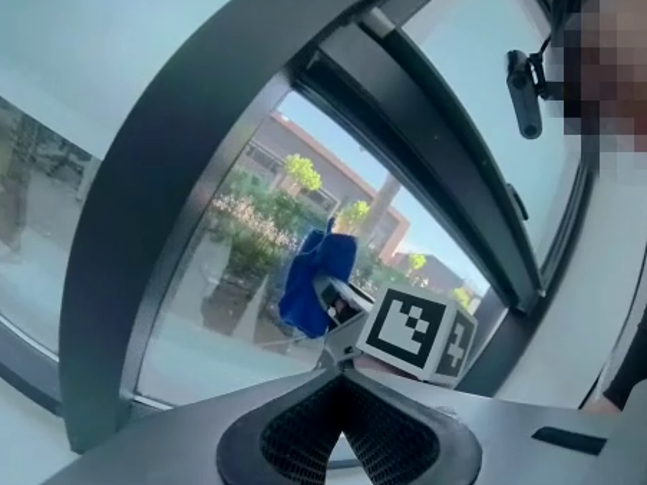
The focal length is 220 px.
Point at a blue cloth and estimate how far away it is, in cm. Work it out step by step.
Location: (306, 281)
Edge pixels: (296, 329), (335, 233)
Size in pixels = sqrt((335 - 296)**2 + (329 - 233)**2) = 104 px
Physical size ~ 13.7 cm
Depth = focal length * physical size / size in pixels = 220 * 13.7 / 104 = 29.0 cm
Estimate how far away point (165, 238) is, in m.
0.141
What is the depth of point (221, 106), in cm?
12.7
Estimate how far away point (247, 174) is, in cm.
27.6
